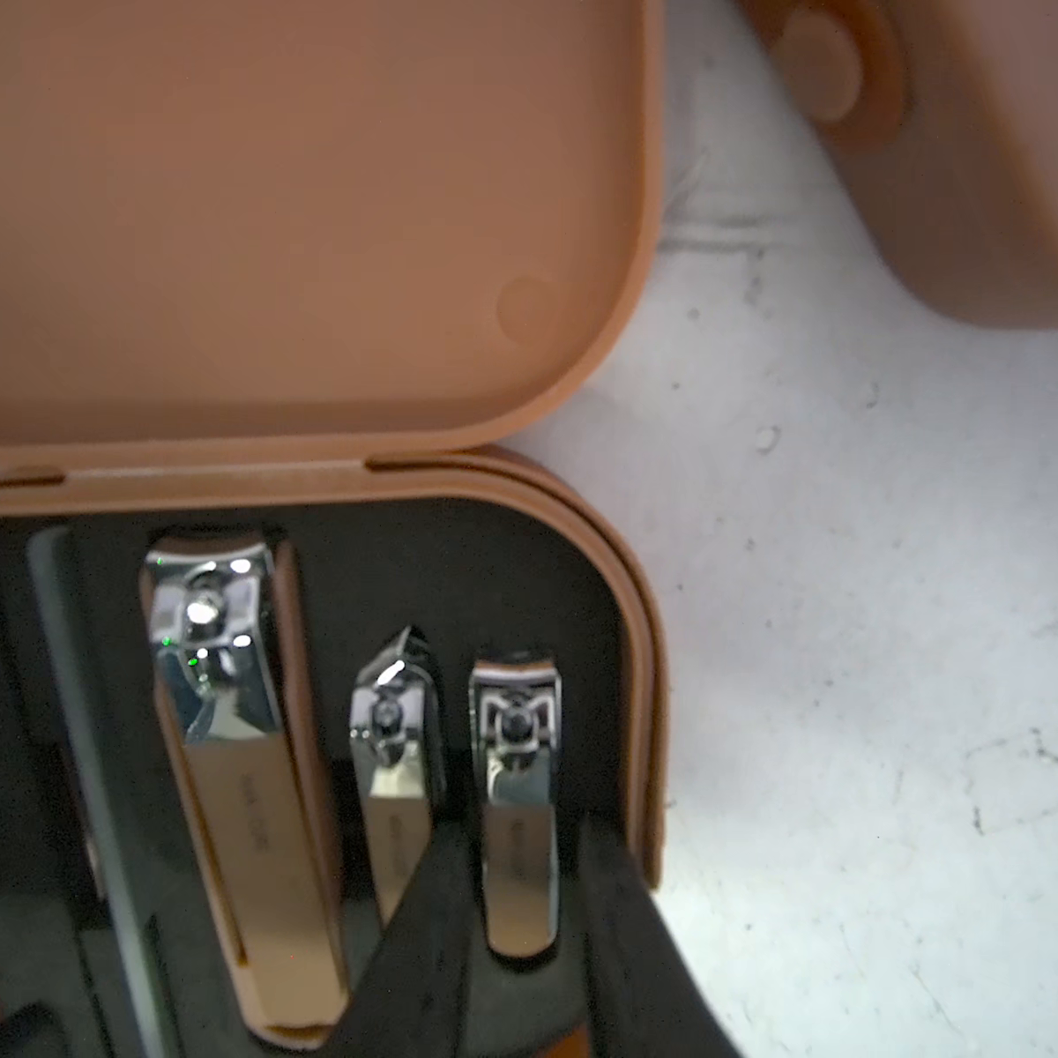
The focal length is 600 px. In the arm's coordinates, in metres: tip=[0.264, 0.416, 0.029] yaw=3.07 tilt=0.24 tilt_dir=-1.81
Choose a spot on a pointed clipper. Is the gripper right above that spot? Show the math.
Pointed clipper: pixel (395, 733)
Spot straight below the gripper: (523, 857)
Gap right in the image ~ -0.019 m
Gap up in the image ~ 0.024 m
Image right, in the arm's axes = (cos(yaw), sin(yaw)) = (cos(3.07), sin(3.07)) = (-0.997, 0.072)
Image up, in the arm's axes = (-sin(yaw), cos(yaw)) = (-0.072, -0.997)
Move = gap right * image right + gap up * image up = -0.019 * (-0.997, 0.072) + 0.024 * (-0.072, -0.997) = (0.017, -0.025) m
Target = tip + move = (0.264, 0.416) + (0.017, -0.025) = (0.281, 0.391) m
Distance to move = sqrt(0.017**2 + (-0.025)**2) = 0.030 m
Lined up (within 0.02 m)? 0.030 >= 0.02, so no
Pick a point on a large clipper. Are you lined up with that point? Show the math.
Large clipper: pixel (241, 778)
Spot straight below the gripper: (523, 857)
Gap right in the image ~ -0.039 m
Gap up in the image ~ 0.020 m
Image right, in the arm's axes = (cos(yaw), sin(yaw)) = (cos(3.07), sin(3.07)) = (-0.997, 0.072)
Image up, in the arm's axes = (-sin(yaw), cos(yaw)) = (-0.072, -0.997)
Move = gap right * image right + gap up * image up = -0.039 * (-0.997, 0.072) + 0.020 * (-0.072, -0.997) = (0.037, -0.023) m
Target = tip + move = (0.264, 0.416) + (0.037, -0.023) = (0.301, 0.393) m
Distance to move = sqrt(0.037**2 + (-0.023)**2) = 0.044 m
Lined up (within 0.02 m)? 0.044 >= 0.02, so no
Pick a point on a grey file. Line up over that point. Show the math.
Grey file: pixel (86, 733)
Spot straight below the gripper: (523, 857)
Gap right in the image ~ -0.062 m
Gap up in the image ~ 0.025 m
Image right, in the arm's axes = (cos(yaw), sin(yaw)) = (cos(3.07), sin(3.07)) = (-0.997, 0.072)
Image up, in the arm's axes = (-sin(yaw), cos(yaw)) = (-0.072, -0.997)
Move = gap right * image right + gap up * image up = -0.062 * (-0.997, 0.072) + 0.025 * (-0.072, -0.997) = (0.060, -0.029) m
Target = tip + move = (0.264, 0.416) + (0.060, -0.029) = (0.324, 0.387) m
Distance to move = sqrt(0.060**2 + (-0.029)**2) = 0.067 m
Lined up to begin with (within 0.02 m)? 0.067 >= 0.02, so no
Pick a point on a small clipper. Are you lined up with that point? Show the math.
Small clipper: pixel (514, 733)
Spot straight below the gripper: (523, 857)
Gap right in the image ~ -0.002 m
Gap up in the image ~ 0.024 m
Image right, in the arm's axes = (cos(yaw), sin(yaw)) = (cos(3.07), sin(3.07)) = (-0.997, 0.072)
Image up, in the arm's axes = (-sin(yaw), cos(yaw)) = (-0.072, -0.997)
Move = gap right * image right + gap up * image up = -0.002 * (-0.997, 0.072) + 0.024 * (-0.072, -0.997) = (0.000, -0.024) m
Target = tip + move = (0.264, 0.416) + (0.000, -0.024) = (0.264, 0.392) m
Distance to move = sqrt(0.000**2 + (-0.024)**2) = 0.024 m
Lined up (within 0.02 m)? 0.024 >= 0.02, so no
